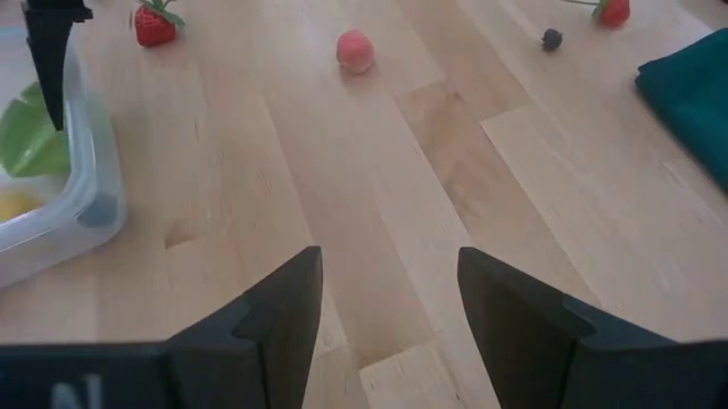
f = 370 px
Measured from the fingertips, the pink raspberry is 222 mm away.
